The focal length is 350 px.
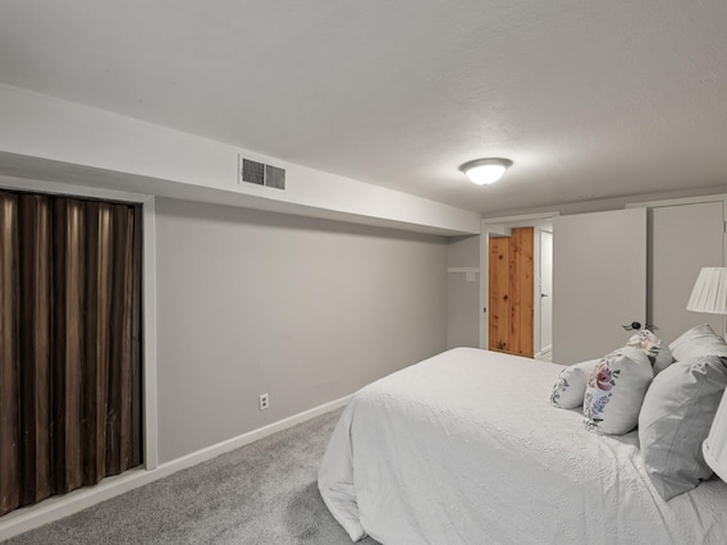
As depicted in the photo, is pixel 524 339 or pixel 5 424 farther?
pixel 524 339

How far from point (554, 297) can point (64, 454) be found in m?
4.30

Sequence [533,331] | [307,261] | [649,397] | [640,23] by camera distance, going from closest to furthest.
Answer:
[640,23] < [649,397] < [307,261] < [533,331]

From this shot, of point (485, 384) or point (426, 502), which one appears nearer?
point (426, 502)

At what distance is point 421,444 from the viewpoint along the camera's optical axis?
172 cm

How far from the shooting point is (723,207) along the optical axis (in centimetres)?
295

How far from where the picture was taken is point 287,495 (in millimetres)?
2177

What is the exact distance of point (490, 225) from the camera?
469cm

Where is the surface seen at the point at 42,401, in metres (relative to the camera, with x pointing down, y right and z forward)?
(0.72, -1.79, 2.05)

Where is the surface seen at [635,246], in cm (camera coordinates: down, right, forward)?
(-26, 265, 327)

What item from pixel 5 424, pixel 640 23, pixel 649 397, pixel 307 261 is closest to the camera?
pixel 640 23

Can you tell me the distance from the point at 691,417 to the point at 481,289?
3.49 metres

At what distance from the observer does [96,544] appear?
1.86m

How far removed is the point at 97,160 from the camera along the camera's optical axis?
1.83 meters

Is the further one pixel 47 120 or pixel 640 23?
pixel 47 120

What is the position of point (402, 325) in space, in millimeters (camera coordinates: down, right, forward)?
(654, 494, 4289)

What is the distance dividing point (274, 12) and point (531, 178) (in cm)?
248

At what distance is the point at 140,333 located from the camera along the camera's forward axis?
7.99ft

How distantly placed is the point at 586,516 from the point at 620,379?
1.88ft

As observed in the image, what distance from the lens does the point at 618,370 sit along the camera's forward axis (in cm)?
148

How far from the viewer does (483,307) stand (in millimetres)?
4627

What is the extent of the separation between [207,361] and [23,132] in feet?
5.59

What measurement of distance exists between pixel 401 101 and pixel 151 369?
2302mm
